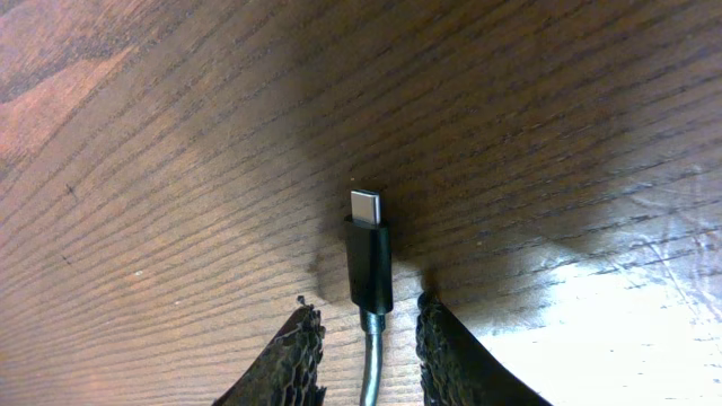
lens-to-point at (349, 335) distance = 0.109 m
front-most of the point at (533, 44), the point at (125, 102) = The point at (533, 44)
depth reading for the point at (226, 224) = 0.106 m
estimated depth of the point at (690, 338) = 0.076 m
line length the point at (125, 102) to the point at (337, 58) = 0.064 m
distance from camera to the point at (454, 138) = 0.075 m
